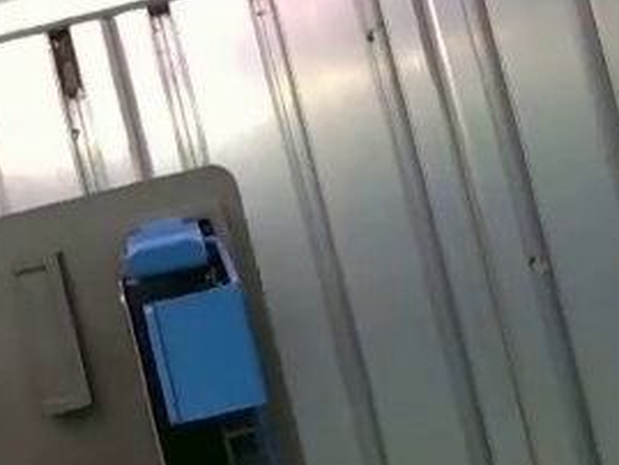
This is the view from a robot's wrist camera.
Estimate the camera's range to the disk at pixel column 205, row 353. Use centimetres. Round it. Approx. 19 cm.
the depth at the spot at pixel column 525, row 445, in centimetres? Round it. Approx. 37 cm.
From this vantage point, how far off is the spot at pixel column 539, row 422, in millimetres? Approx. 369 mm.
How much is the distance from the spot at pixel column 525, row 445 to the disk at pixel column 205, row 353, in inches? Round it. Approx. 8 in.
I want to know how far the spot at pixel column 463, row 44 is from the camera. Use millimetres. Approx. 364 mm.
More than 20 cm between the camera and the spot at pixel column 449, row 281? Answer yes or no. Yes.
